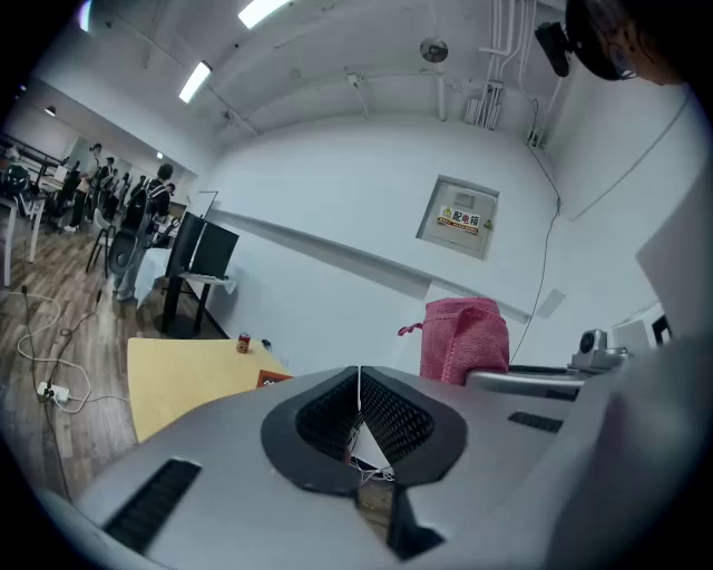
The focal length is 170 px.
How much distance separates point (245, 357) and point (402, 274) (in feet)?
3.507

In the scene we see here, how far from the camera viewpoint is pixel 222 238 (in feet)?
4.411

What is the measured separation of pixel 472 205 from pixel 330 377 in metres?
1.392

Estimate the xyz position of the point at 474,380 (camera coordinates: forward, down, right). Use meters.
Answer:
(0.095, 0.069, 0.082)

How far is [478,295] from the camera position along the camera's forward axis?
888 millimetres

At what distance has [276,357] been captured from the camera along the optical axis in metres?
1.390

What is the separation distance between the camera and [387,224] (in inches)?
45.10

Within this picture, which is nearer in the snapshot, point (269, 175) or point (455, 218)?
point (455, 218)

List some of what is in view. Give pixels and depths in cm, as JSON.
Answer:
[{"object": "cloth", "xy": [464, 341], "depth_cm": 11.2}]

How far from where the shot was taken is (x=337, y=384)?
0.085 m

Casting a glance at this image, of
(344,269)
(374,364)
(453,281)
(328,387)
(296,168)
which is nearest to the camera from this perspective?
(328,387)

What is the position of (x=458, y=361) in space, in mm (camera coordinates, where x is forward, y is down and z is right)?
(107, 58, 75)

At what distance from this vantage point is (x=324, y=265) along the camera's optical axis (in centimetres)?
141.9

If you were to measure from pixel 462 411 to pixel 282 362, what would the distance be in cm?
163.9

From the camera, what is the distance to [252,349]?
72.4 cm

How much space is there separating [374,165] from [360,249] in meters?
0.831

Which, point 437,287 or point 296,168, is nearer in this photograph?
point 437,287

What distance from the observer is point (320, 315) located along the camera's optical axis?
4.383 ft
